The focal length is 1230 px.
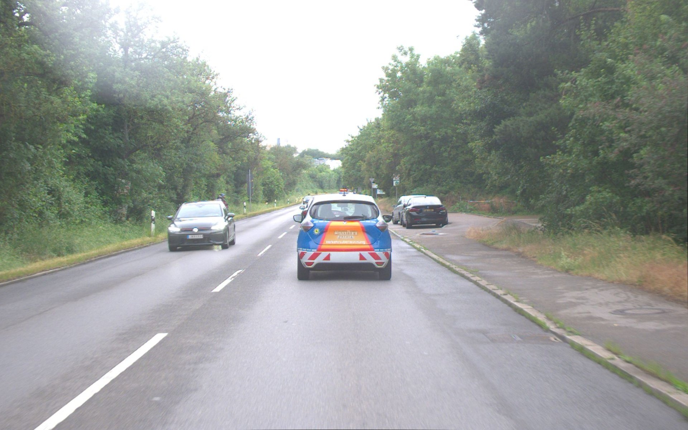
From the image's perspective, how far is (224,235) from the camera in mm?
36873

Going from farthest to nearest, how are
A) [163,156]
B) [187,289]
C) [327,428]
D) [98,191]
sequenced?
[163,156] → [98,191] → [187,289] → [327,428]

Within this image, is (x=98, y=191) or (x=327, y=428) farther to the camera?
(x=98, y=191)

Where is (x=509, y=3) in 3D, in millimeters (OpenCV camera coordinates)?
(4051, -4967, 29634)

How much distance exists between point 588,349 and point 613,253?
31.9ft

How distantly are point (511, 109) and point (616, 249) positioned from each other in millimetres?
12492

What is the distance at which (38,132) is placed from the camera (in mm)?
36573

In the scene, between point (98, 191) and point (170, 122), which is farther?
point (170, 122)

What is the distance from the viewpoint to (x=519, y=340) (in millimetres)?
13310

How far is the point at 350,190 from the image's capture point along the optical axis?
22280 mm

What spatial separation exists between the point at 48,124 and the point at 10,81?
441 centimetres

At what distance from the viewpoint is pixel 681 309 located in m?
15.1

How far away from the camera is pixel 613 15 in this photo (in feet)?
104

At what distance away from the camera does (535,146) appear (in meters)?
34.4

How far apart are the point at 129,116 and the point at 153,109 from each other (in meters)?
1.53

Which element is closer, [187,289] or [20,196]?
[187,289]

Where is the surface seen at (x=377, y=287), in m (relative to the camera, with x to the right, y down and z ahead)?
(0.58, 1.26, 20.10)

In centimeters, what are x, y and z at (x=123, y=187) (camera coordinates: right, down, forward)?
(-954, -99, 5362)

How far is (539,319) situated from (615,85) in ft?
39.8

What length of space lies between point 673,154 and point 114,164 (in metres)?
35.6

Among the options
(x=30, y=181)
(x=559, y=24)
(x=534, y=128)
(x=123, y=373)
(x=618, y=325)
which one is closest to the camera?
(x=123, y=373)

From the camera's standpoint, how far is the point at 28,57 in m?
32.9

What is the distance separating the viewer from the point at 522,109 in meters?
33.4
